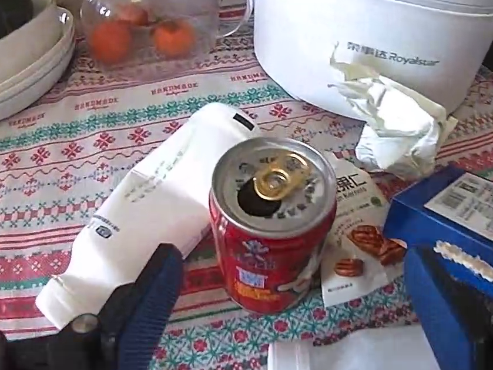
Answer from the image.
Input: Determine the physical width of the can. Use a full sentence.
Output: Side to side, the width of the can is about 4.5 centimeters.
